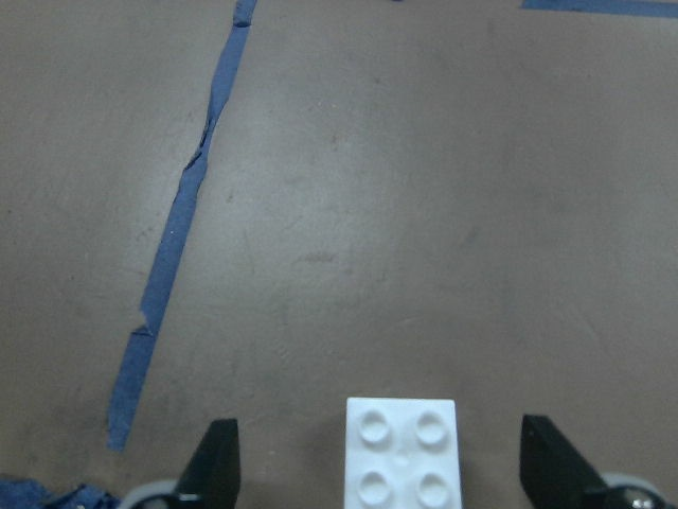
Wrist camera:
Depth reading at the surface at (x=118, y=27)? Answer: About 24.7 centimeters
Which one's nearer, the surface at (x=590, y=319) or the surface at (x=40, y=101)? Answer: The surface at (x=590, y=319)
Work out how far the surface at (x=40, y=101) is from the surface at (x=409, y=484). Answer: About 22.8 centimeters
